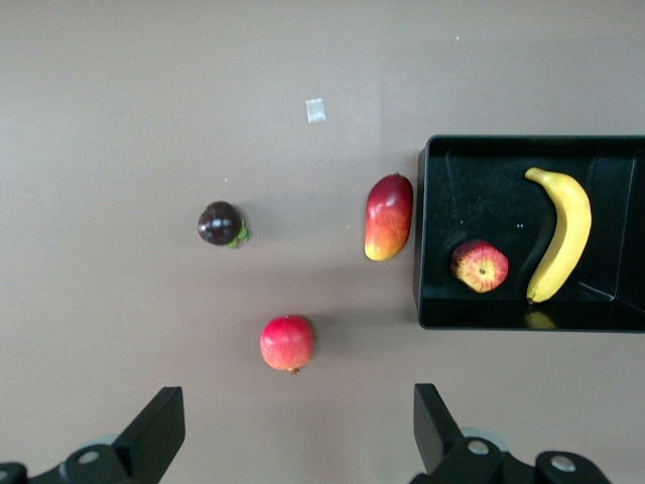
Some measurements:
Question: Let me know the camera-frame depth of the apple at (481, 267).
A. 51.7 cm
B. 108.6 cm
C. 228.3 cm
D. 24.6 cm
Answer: A

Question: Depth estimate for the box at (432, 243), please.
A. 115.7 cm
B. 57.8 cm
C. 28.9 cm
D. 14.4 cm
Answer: B

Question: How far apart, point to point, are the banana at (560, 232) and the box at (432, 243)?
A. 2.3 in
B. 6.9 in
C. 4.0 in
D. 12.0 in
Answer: B

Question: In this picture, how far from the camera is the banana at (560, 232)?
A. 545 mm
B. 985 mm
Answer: A

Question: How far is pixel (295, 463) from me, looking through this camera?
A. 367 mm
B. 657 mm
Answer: B

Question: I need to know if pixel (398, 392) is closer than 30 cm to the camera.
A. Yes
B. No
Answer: B

